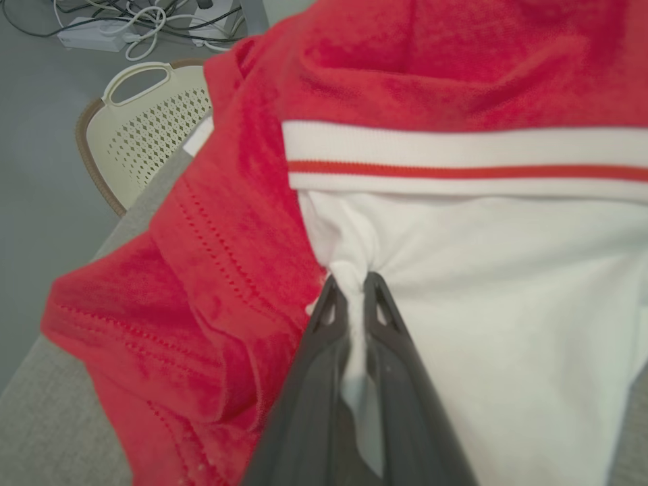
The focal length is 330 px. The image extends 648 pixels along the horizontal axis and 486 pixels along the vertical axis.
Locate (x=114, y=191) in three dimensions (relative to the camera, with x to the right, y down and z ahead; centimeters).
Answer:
(-27.9, -6.8, 47.7)

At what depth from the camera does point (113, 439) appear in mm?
106

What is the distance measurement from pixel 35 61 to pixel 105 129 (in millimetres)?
685

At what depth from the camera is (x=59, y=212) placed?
2.313 ft

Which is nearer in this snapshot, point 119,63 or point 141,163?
point 141,163

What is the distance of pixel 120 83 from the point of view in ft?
1.846

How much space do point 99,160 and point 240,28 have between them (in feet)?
1.794

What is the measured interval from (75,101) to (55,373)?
96.6cm

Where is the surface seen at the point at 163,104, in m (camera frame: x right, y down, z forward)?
(-0.275, -0.237, 0.611)

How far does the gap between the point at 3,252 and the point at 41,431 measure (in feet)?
2.543

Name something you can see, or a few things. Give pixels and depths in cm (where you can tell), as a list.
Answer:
- white-red-white band [519, 169]
- cream perforated basket [148, 122]: 61.1 cm
- white sleeve [539, 304]

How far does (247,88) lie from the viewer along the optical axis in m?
0.121

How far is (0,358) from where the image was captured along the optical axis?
579mm

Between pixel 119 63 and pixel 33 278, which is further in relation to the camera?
pixel 119 63

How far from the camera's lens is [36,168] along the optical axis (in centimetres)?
77.7

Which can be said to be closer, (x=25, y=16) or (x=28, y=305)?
(x=28, y=305)

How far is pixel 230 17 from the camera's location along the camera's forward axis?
88.1 centimetres

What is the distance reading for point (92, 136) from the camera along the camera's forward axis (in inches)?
21.09
